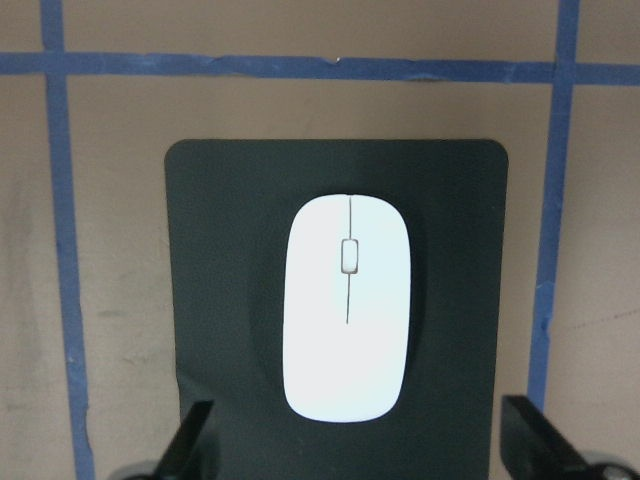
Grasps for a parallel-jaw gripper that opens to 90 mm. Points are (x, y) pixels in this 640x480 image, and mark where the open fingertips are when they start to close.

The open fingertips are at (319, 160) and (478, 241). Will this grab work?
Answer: No

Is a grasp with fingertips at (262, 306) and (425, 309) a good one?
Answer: Yes

